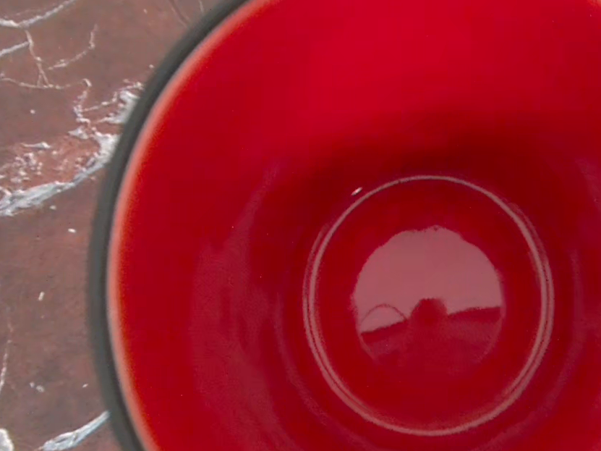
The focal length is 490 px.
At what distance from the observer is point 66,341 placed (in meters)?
0.170

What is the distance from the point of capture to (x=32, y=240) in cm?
18.0

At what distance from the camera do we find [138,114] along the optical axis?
2.95 inches

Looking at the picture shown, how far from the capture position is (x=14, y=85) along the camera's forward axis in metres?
0.191

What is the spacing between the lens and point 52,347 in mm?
171

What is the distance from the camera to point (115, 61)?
183mm

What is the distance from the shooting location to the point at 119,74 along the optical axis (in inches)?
7.16

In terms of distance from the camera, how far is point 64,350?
0.170 metres

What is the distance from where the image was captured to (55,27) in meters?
0.191
